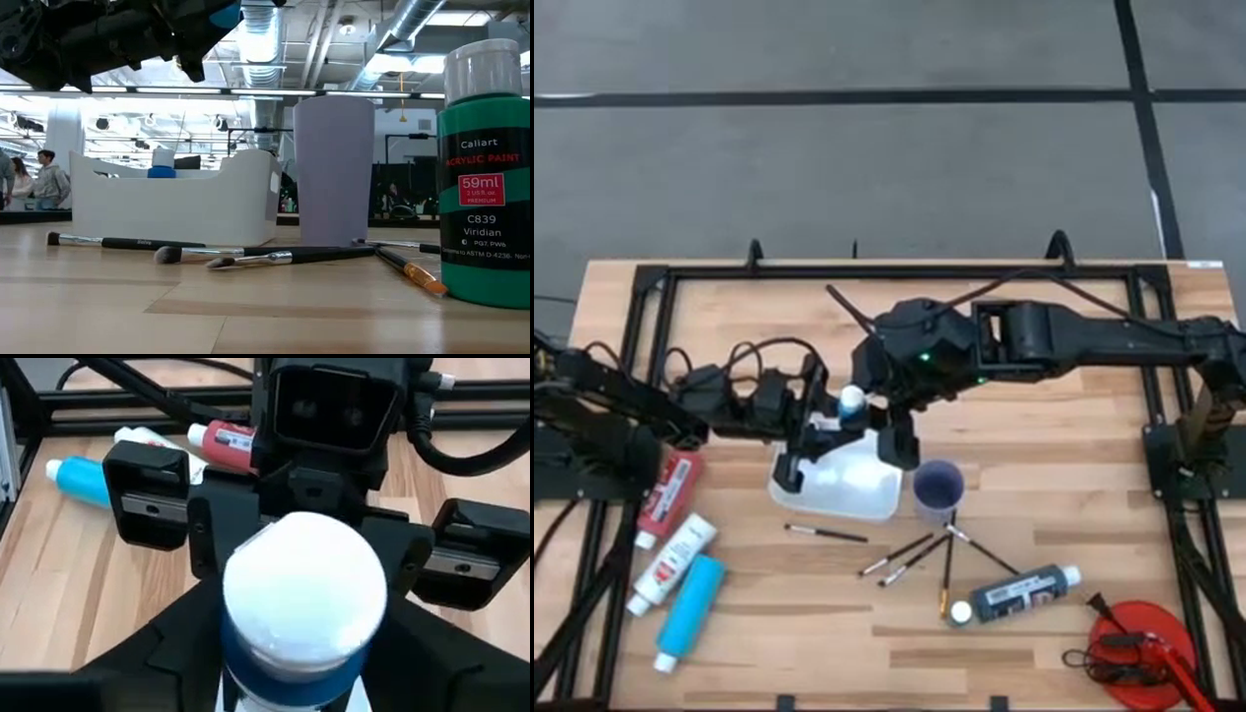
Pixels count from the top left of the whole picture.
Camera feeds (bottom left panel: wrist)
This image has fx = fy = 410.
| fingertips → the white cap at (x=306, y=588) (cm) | 4.3 |
